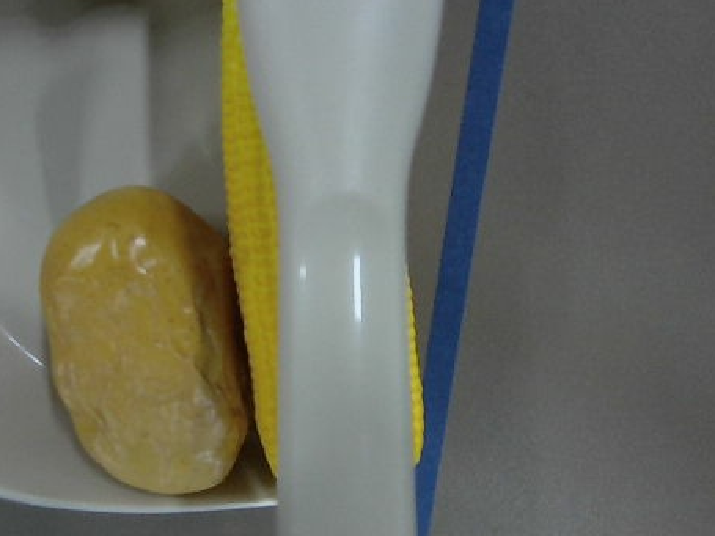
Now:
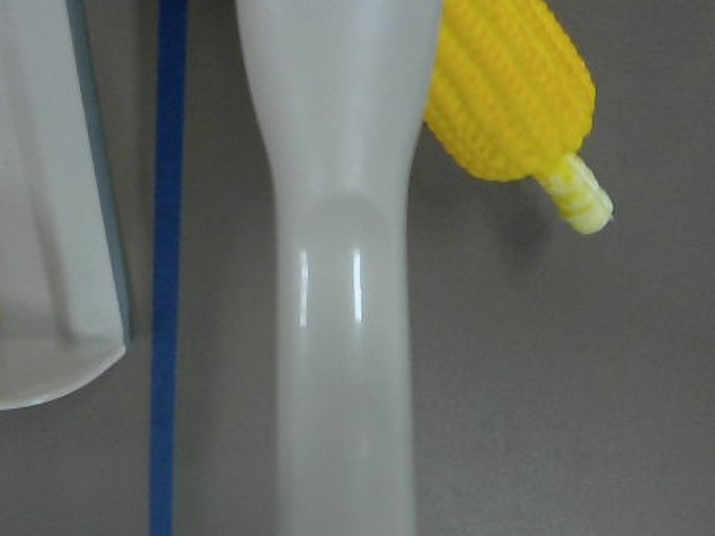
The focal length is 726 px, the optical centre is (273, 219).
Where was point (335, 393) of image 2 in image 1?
moved
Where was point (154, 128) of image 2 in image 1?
[449, 187]
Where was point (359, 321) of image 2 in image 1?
moved
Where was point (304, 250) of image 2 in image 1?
moved
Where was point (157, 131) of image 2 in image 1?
[452, 191]
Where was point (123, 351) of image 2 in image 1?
hidden
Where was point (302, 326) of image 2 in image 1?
moved
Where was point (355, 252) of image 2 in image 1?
moved
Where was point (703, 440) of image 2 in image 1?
out of view
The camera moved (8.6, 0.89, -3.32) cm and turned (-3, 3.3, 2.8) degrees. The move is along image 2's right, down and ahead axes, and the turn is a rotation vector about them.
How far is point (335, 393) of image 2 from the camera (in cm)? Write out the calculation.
In image 1: it moved, so can't triangulate
Estimated depth ~ 11.4 cm
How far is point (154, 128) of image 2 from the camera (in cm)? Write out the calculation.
In image 1: (449, 187)
Lens distortion: small
Without the rotation = (449, 187) rotated by (3, -3.3, -2.8) degrees = (403, 142)
Disparity in x = 403 - 154 = 249 px
Pixels from centre = 403 - 273 = 130 px
Depth = (focal length * move right - pixels from centre * move ahead) / disparity = (726 * 8.6 - 130 * (-3.32)) / 249 = (6243.6 - (-431.6)) / 249 = 6675.2 / 249 = 26.8 cm
